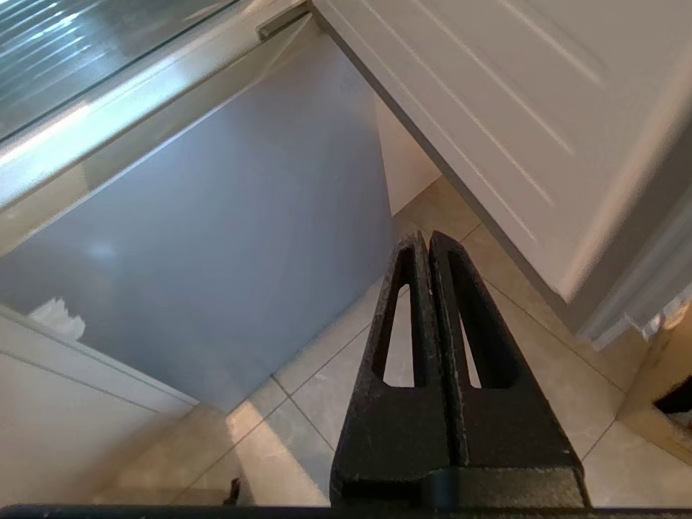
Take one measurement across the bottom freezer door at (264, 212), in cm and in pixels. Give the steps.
Real size ~ 61.4 cm
Endpoints: (94, 348), (376, 124)
Size in pixels = sqrt((376 - 94)**2 + (348 - 124)**2) = 360 px
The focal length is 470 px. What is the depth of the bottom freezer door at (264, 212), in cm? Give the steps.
Distance = focal length * real size / size in pixels = 470 * 61.4 / 360 = 80.2 cm
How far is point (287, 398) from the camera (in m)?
1.24
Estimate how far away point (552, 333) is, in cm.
125.6
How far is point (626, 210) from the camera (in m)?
0.28
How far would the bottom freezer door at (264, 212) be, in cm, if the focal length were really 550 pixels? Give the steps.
Distance = focal length * real size / size in pixels = 550 * 61.4 / 360 = 93.8 cm
